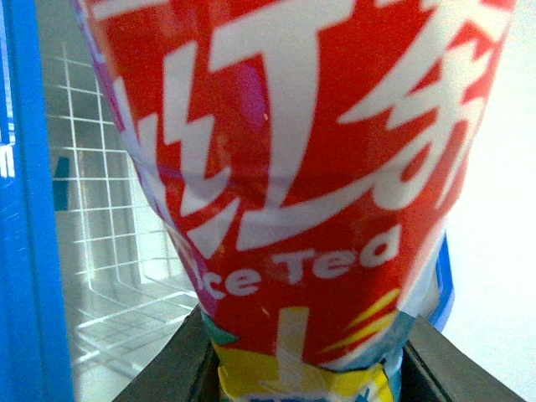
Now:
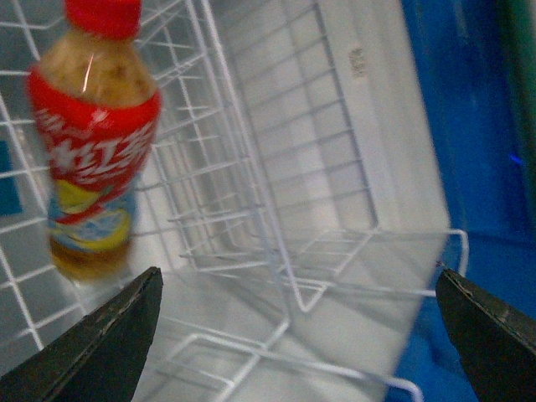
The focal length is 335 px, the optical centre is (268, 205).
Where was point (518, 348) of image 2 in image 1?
on the gripper
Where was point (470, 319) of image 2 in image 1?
on the gripper
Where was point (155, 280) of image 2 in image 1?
on the gripper
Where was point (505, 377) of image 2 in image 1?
on the gripper
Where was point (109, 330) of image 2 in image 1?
on the gripper
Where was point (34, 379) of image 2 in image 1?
on the gripper
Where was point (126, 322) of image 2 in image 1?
on the gripper
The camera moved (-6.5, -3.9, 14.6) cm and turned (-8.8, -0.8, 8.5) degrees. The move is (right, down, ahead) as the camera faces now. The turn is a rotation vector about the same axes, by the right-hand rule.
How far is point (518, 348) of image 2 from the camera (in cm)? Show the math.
Match in image 1: it moves with the camera, so can't triangulate
Depth by eye ≈ 7.1 cm
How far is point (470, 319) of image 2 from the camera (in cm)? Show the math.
Match in image 1: it moves with the camera, so can't triangulate
Depth by eye ≈ 8.5 cm
